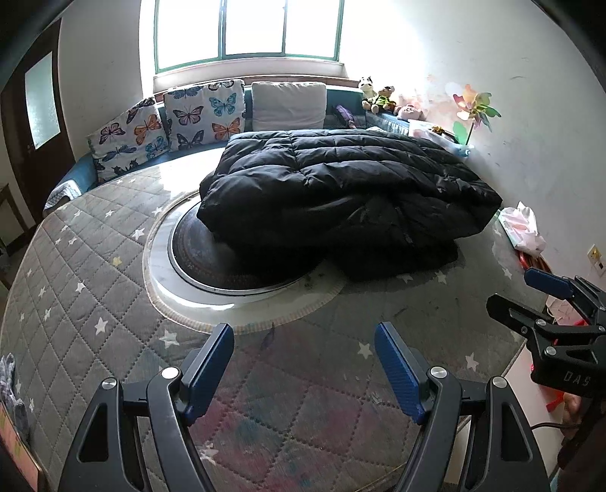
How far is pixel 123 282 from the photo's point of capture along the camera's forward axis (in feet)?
0.747

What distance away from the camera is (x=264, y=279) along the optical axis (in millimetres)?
247

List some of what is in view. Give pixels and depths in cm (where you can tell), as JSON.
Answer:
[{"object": "round turntable", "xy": [212, 261]}, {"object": "white cushion", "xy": [289, 106], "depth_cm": 150.5}, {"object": "pinwheel", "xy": [475, 110], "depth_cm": 92.6}, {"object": "large black puffer coat", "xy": [341, 193]}]

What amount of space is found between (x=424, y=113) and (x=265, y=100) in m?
1.280

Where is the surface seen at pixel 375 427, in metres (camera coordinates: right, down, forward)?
(0.057, 0.128, 0.145)

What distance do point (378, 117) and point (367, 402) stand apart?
213.9cm

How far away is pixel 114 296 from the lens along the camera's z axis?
0.212m

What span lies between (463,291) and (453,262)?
0.049 meters

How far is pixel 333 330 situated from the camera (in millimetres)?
209

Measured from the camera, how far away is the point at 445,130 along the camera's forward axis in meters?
1.320

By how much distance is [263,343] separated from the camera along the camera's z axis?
0.196 m

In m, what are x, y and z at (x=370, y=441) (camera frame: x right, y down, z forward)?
(0.052, 0.135, 0.137)

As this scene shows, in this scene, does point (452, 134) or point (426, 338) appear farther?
point (452, 134)

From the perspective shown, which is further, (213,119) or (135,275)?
(213,119)

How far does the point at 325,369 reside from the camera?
0.598 feet

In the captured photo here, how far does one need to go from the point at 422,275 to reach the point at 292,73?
257.6 centimetres

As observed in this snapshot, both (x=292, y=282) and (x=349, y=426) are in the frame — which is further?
(x=292, y=282)

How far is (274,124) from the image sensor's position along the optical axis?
1538 mm
